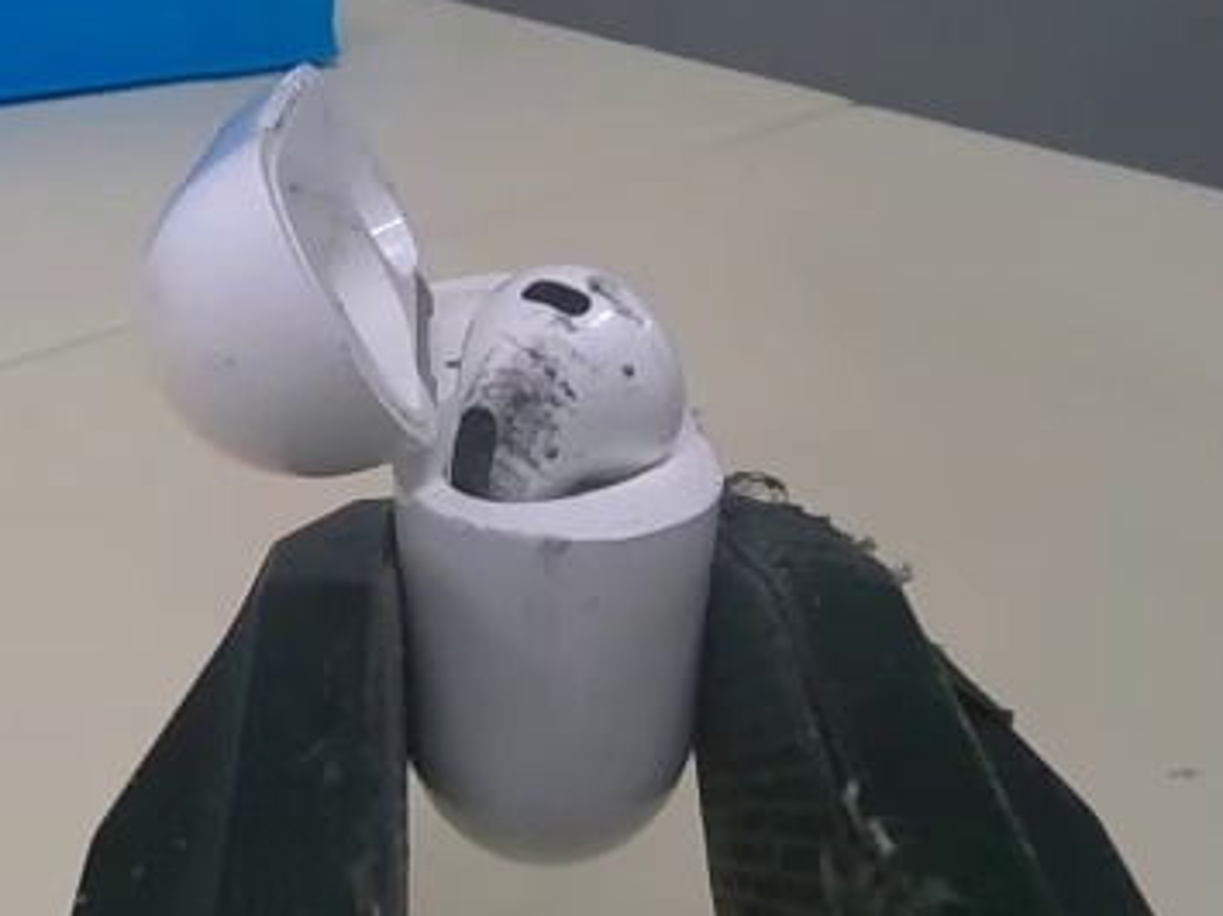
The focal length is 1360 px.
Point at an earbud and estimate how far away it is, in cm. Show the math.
Location: (566, 404)
Edges: (564, 266), (564, 494)
Size in pixels = 494 - 266 = 228 px
Physical size ≈ 1.4 cm
Depth = focal length × physical size / size in pixels = 1360 × 1.4 / 228 = 8.4 cm
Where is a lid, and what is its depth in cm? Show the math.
Location: (284, 294)
Edges: (148, 348), (411, 235)
Size in pixels = √((411 - 148)² + (348 - 235)²) = 286 px
Physical size ≈ 1.7 cm
Depth = focal length × physical size / size in pixels = 1360 × 1.7 / 286 = 8.1 cm
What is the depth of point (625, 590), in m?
0.077
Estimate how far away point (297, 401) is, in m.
0.077
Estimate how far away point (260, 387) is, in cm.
7.6
